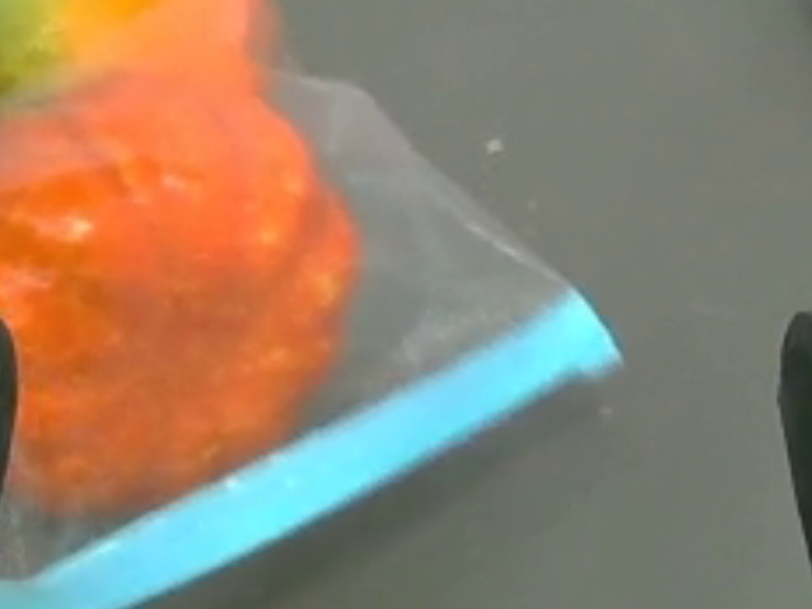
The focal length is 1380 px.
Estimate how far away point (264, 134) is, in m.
0.246
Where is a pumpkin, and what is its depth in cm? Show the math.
Position in the image: (155, 232)
Opposite edges: (69, 92), (231, 472)
Apparent size = √((231 - 69)² + (472 - 92)²) = 413 px
Actual size ≈ 7.4 cm
Depth = focal length × actual size / apparent size = 1380 × 7.4 / 413 = 24.7 cm
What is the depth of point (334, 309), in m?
0.256
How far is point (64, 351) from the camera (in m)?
0.225
